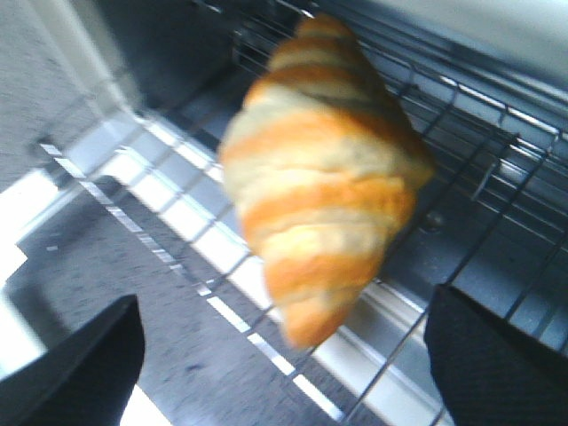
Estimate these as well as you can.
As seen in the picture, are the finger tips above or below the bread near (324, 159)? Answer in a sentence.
The finger tips appear below the bread near (324, 159) in the picture.
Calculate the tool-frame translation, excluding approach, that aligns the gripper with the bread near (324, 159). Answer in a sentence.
To center the bread near (324, 159) on the tool axis, the gripper moves 1.4cm right and 3.0cm up.
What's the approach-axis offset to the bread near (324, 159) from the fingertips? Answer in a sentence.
The fingertips would come level with the bread near (324, 159) after a forward move of 5.6cm.
